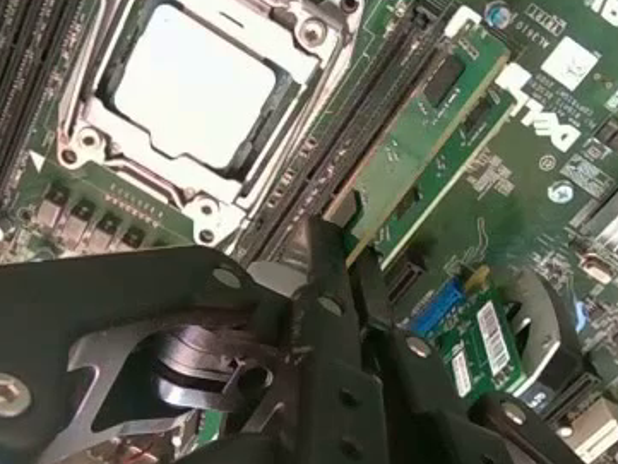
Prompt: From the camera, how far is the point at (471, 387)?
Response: ~20.1 cm

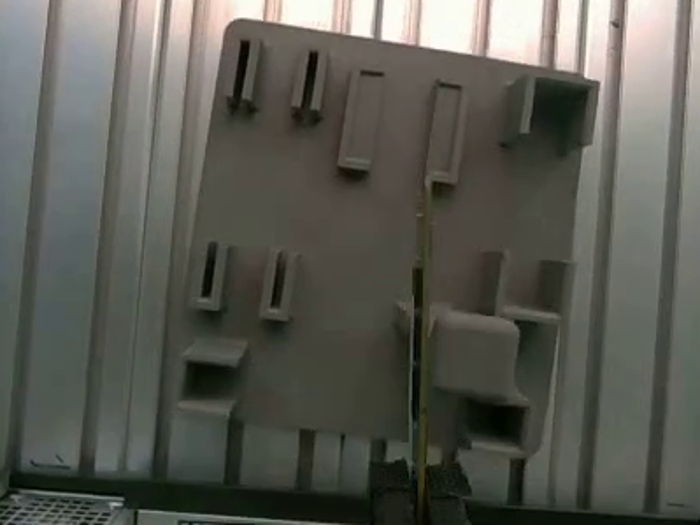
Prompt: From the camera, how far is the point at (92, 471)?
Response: ~38.8 cm

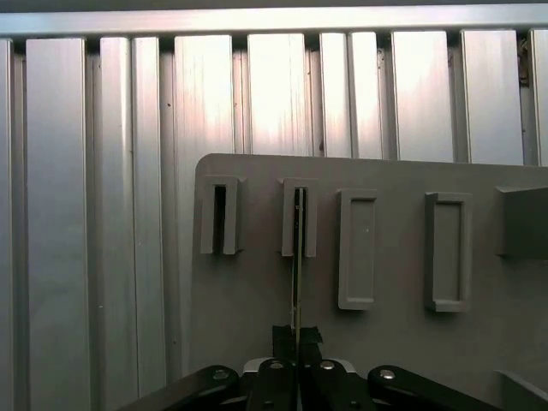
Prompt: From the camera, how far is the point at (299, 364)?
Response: ~13.0 cm

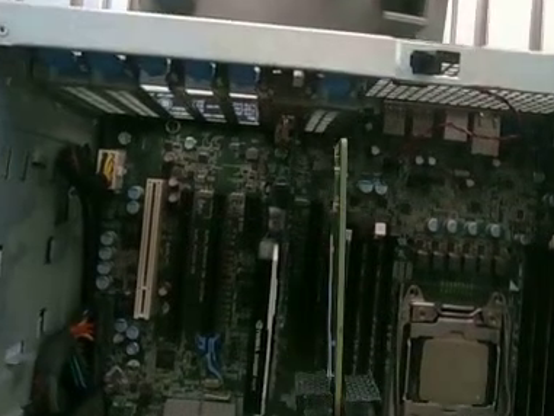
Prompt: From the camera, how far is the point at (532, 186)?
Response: ~37.4 cm

